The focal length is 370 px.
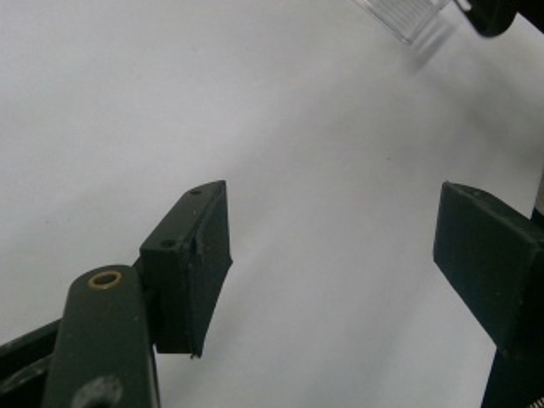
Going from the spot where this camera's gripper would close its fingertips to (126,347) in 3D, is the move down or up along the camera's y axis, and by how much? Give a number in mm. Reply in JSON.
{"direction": "down", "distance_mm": 19}

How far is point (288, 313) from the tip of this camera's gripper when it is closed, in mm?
79

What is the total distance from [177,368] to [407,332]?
0.378 ft

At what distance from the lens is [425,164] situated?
9.93 inches

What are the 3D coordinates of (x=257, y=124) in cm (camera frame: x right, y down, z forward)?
(-0.8, -4.6, 21.6)

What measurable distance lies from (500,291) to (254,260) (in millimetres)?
117

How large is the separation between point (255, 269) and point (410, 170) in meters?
0.132

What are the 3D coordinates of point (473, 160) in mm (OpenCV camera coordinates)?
(155, -33, 273)

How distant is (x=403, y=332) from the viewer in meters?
0.188

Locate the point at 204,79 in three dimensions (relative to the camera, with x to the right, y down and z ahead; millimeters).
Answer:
(-39, -73, 218)

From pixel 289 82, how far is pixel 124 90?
0.332 ft

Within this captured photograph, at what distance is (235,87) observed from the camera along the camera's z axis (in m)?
0.223

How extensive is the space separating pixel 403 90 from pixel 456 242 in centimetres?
21.6

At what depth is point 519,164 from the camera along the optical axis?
0.293 m

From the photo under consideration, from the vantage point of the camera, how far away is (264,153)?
0.682 feet

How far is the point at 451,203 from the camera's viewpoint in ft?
0.330

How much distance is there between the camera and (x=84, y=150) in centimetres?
17.4

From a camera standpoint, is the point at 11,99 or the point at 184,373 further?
the point at 11,99

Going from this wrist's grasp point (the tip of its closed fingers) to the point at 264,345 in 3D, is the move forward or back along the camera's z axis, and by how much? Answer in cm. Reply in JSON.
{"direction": "forward", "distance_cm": 5.1}

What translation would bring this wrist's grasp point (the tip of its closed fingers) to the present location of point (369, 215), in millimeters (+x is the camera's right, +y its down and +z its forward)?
(41, 4, 104)

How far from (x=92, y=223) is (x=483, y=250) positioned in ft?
0.486

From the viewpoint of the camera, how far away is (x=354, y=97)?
25.7 cm

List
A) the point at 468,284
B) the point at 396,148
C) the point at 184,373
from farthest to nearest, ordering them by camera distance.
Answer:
the point at 396,148 → the point at 184,373 → the point at 468,284

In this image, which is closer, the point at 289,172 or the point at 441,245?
the point at 441,245

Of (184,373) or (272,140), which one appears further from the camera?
(272,140)

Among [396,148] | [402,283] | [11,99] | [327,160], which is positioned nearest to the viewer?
[11,99]

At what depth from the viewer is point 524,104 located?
0.339 meters
